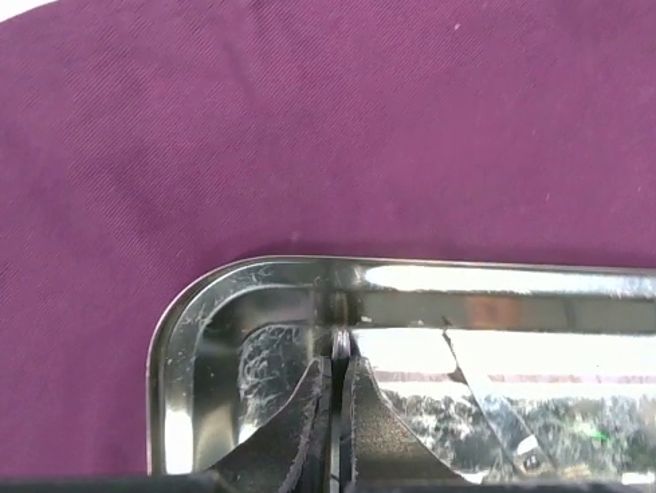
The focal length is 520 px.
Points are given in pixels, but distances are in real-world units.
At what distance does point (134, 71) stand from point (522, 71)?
0.339 ft

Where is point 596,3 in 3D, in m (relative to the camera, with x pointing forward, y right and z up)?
(0.141, 0.074, 0.067)

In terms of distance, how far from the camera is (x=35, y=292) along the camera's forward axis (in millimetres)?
148

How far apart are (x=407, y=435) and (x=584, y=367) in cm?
8.8

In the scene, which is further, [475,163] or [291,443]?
[475,163]

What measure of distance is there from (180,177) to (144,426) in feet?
0.234

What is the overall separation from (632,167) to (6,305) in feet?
0.591

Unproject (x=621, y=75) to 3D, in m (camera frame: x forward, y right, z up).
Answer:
(0.143, 0.083, 0.048)

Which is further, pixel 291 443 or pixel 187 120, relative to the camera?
pixel 187 120

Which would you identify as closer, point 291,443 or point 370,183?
point 291,443

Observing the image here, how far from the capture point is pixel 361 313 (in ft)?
0.477

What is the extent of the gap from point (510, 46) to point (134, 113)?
4.02 inches

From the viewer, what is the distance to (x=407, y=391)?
14.8cm

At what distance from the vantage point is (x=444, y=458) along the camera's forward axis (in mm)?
149

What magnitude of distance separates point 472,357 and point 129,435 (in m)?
0.102

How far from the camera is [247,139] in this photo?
14.4 centimetres

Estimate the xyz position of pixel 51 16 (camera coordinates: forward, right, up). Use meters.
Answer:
(0.139, -0.069, 0.057)

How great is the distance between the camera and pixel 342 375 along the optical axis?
0.129 metres

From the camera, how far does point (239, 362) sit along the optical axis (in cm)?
14.8

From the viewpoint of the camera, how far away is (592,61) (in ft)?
0.467

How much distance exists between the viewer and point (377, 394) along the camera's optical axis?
0.110 meters
